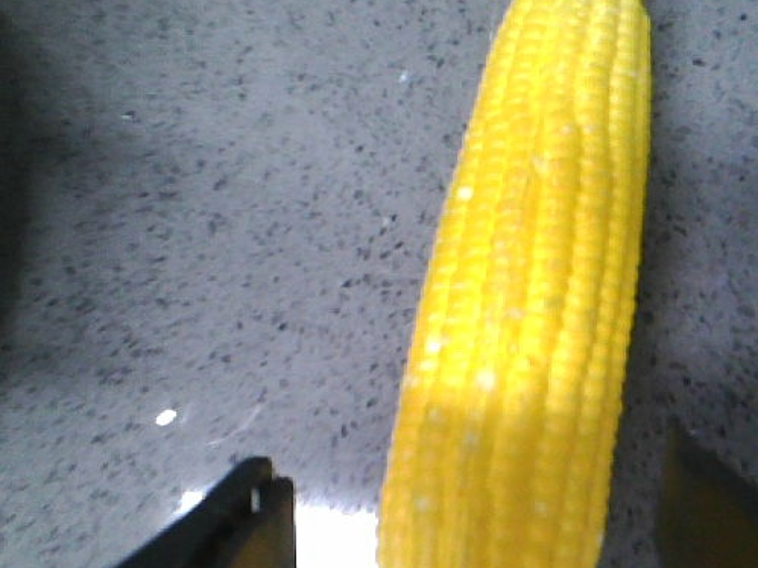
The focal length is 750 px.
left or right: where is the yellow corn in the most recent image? right
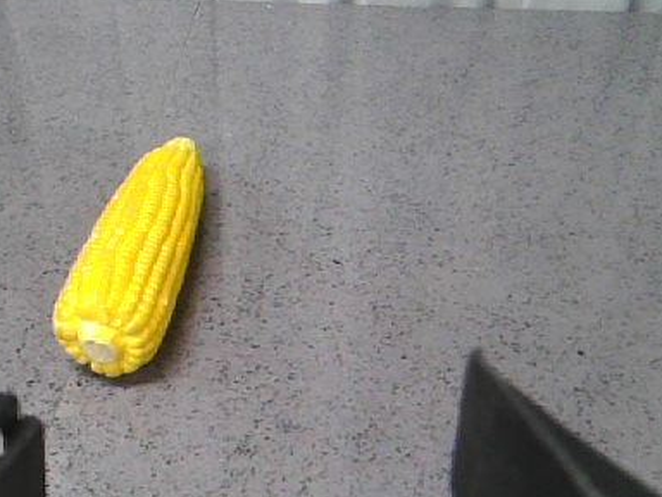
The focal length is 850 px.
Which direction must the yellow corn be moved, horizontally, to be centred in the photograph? right
